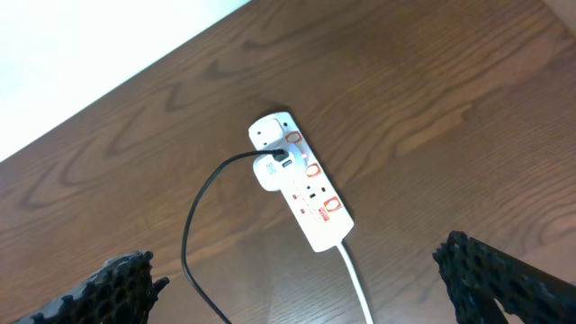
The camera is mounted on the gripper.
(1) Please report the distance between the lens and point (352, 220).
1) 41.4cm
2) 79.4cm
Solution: 1
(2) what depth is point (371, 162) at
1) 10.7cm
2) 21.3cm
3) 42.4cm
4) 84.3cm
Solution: 3
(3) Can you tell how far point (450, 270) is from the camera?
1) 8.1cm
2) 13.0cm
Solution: 1
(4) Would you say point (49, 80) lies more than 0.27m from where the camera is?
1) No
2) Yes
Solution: 2
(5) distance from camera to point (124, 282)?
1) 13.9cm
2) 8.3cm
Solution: 2
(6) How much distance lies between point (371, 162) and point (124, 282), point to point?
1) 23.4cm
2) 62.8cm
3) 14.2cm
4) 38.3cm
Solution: 4
